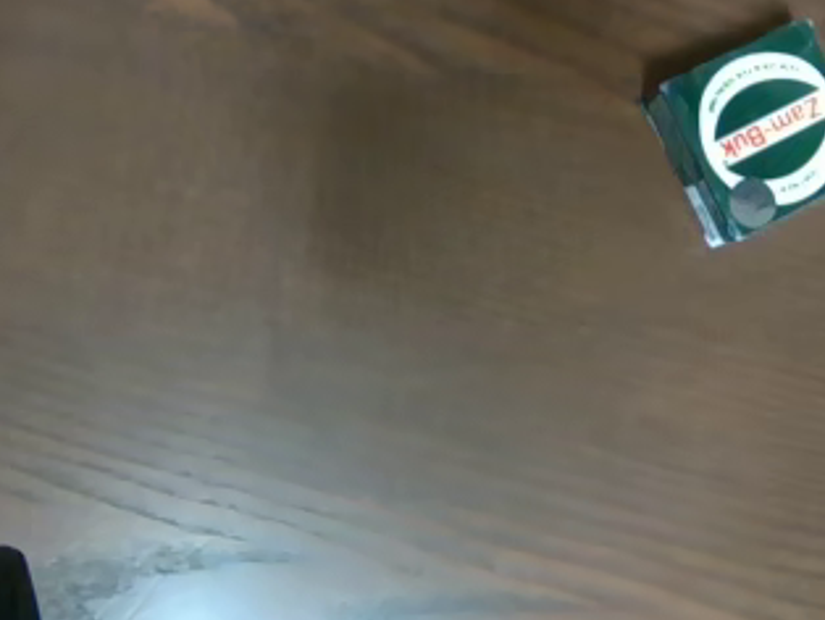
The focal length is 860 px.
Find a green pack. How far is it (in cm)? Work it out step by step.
Position in the image: (755, 122)
Endpoints: (722, 57), (796, 208)
Span in pixels = √((796 − 722)² + (208 − 57)²) = 168 px
True span ≈ 6.0 cm
Depth = focal length × true span ÷ span in pixels = 860 × 6.0 ÷ 168 = 30.7 cm
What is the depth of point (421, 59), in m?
0.316
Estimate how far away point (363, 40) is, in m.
0.313
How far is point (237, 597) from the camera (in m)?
0.296
